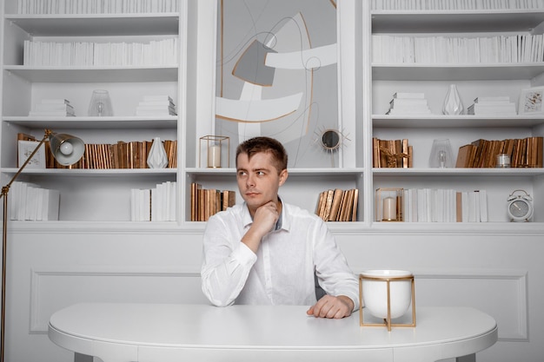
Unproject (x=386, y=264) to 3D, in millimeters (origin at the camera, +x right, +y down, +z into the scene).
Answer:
(691, 504, 3205)

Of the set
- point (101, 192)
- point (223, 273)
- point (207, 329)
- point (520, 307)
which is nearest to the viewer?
point (207, 329)

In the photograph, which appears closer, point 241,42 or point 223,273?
point 223,273

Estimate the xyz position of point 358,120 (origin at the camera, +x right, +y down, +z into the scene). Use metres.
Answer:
(0.57, -0.40, 3.52)

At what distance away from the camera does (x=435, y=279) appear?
3.19 meters

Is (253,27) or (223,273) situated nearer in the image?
(223,273)

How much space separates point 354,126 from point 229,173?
0.91m

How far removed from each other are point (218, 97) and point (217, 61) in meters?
0.26

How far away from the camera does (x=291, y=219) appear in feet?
6.87

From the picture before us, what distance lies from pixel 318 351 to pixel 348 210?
2339 mm

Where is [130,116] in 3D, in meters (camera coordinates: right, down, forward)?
(-0.92, -0.42, 3.44)

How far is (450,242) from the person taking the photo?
320 centimetres

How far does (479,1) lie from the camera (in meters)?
3.45

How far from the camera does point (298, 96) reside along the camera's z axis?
3623 mm

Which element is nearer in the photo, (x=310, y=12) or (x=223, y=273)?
(x=223, y=273)

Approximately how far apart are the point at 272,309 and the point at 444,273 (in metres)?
1.96

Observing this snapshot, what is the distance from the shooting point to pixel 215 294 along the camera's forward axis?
5.37 ft

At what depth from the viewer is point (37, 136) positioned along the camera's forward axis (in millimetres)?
3809

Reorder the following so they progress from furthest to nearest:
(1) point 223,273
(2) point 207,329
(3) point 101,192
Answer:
(3) point 101,192
(1) point 223,273
(2) point 207,329

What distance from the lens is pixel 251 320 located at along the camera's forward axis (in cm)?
135

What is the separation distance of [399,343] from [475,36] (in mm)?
3101

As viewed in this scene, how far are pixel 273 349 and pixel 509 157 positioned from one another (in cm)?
277

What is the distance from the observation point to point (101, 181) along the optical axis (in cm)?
377
